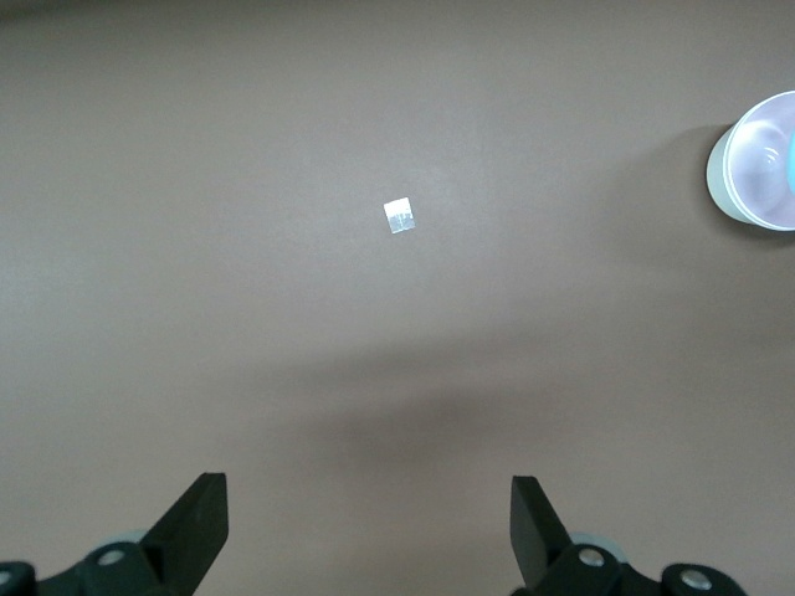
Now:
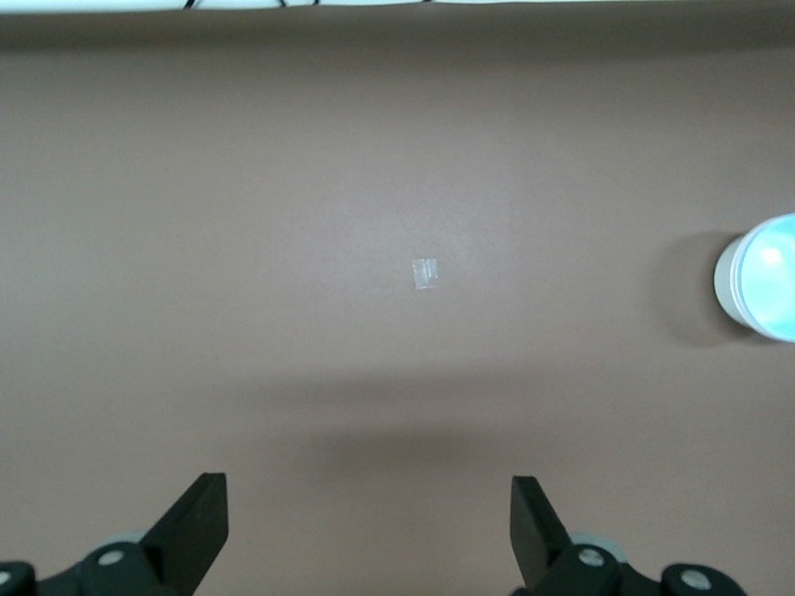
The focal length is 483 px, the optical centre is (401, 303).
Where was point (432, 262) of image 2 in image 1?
[405, 202]
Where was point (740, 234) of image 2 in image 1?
[731, 124]
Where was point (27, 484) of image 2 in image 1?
[27, 487]
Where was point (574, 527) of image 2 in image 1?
[587, 457]
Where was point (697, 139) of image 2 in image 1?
[675, 27]
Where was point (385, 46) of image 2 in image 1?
out of view
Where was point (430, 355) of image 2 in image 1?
[416, 301]
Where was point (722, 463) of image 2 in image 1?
[734, 372]
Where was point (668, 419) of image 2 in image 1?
[674, 334]
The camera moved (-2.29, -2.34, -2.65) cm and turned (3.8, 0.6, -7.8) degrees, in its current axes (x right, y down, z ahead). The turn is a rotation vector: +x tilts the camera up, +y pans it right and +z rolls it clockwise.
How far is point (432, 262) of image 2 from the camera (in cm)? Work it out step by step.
In image 1: (405, 202)
Lens distortion: small
With the camera's turn undone = (405, 202) rotated by (-3.8, -0.6, 7.8) degrees = (411, 236)
Disparity in y = 236 - 262 = -26 px
Pixels from centre = 236 - 303 = -67 px
Depth = (focal length * move down - pixels from centre * move ahead) / disparity = (483 * (-2.34) - (-67) * (-2.65)) / (-26) = (-1130.22 - 177.55) / (-26) = -1307.77 / (-26) = 50.3 cm
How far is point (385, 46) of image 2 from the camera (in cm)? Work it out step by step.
In image 1: out of view, so can't triangulate
Depth: about 50.1 cm
